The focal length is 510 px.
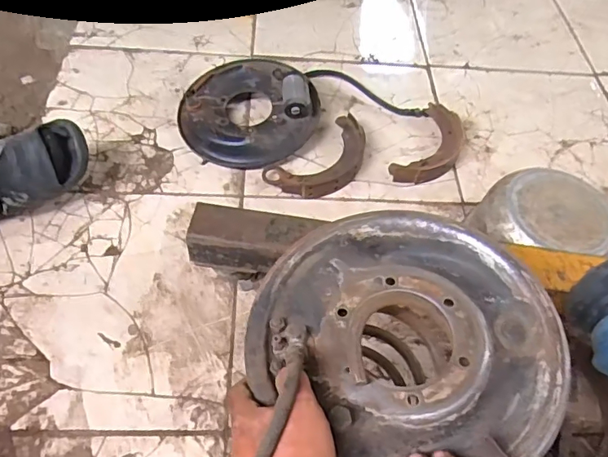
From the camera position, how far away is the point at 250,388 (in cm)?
42.8

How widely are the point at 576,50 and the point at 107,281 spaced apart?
45.88 inches

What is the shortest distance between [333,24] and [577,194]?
2.214 ft

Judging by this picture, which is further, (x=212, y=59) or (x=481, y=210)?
(x=212, y=59)

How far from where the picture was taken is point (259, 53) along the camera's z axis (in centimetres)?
112.5

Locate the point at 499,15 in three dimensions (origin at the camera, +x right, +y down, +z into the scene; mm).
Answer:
(488, -531, 1275)

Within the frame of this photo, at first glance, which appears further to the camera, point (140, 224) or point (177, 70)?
point (177, 70)

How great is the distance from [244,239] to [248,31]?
68.8 centimetres

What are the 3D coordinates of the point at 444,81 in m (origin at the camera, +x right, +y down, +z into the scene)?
(0.312, -0.326, 1.130)

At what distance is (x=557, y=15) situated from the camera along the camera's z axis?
1.29 metres

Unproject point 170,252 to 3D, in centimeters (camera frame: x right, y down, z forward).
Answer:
(-21.6, 3.9, 82.4)

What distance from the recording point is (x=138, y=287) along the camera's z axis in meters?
0.79

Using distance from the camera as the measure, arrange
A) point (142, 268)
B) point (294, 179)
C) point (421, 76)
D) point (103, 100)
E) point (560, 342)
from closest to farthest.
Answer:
point (560, 342)
point (142, 268)
point (294, 179)
point (103, 100)
point (421, 76)

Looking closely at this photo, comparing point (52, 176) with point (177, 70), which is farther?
point (177, 70)

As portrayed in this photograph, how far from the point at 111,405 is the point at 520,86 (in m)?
1.03

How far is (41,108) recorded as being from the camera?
3.208ft

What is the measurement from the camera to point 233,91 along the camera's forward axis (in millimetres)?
998

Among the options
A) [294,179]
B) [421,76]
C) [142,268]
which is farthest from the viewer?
[421,76]

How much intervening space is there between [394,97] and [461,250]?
0.66 m

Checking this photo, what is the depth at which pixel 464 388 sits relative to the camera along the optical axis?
0.42 meters

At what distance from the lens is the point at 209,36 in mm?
1138

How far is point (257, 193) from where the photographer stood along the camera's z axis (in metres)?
0.91

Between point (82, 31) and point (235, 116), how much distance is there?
42.0cm
